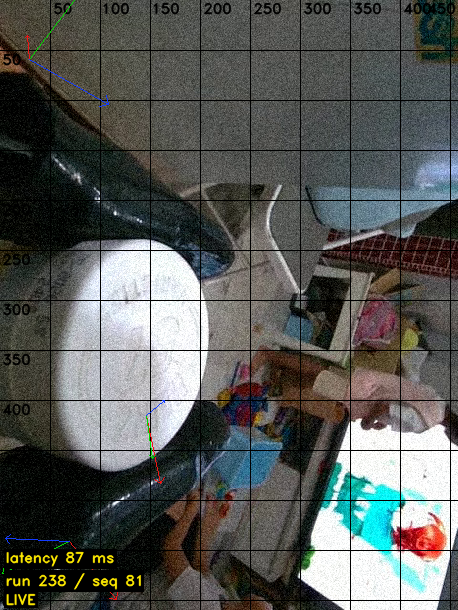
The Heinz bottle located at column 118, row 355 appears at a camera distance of 6.0 centimetres.
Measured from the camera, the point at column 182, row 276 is 7.0 centimetres away.
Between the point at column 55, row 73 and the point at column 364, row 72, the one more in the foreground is the point at column 364, row 72.
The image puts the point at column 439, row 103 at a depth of 42.1 centimetres.
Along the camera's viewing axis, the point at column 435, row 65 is 37.9 centimetres out.
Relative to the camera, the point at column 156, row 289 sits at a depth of 6.4 centimetres.
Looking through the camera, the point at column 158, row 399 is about 6.6 centimetres away.
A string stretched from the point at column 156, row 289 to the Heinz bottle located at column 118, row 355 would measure 1.2 centimetres.
